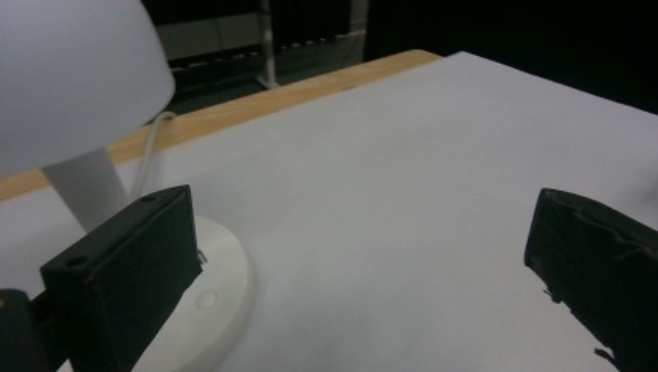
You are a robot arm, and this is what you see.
the spot at pixel (179, 47) depth estimate: 62.7 in.
measured depth of the spot at pixel (516, 338): 8.2 in.
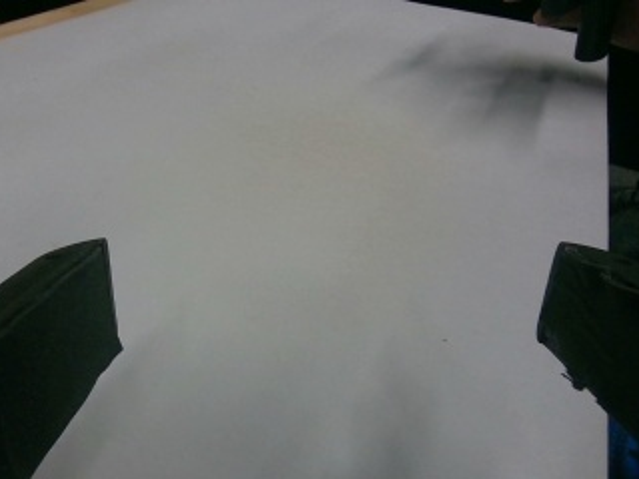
the spot at pixel (504, 210) depth estimate: 10.0 in.
measured depth of the spot at pixel (328, 210): 9.4 in.
